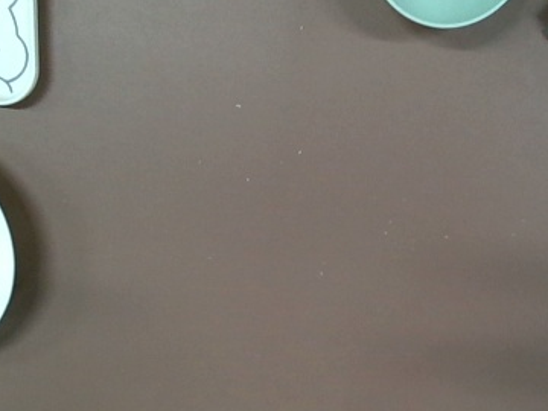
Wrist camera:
Let me know the depth of the surface at (305, 219). Give it in cm. Roughly is fine. Answer in a sentence.

The camera's distance to the surface at (305, 219) comes out to 53 centimetres.

How far is the surface at (90, 251) from me, looking through this camera? Give it in cm. Roughly is fine. Answer in a sentence.

From where the picture was taken, the surface at (90, 251) is about 57 centimetres away.

How far off is the surface at (258, 224) from whoever took this picture? Give it in cm. Roughly is fine. Answer in a sentence.

The estimated depth of the surface at (258, 224) from the camera is 54 centimetres.

Length of the straight line joining the surface at (302, 352) and the surface at (90, 251)? Give it in cm. Roughly is fine. Answer in a sentence.

Measured point to point, the surface at (302, 352) and the surface at (90, 251) are 22 centimetres apart.

Is the surface at (343, 2) out past 30 centimetres from the camera? Reply YES or NO.

YES

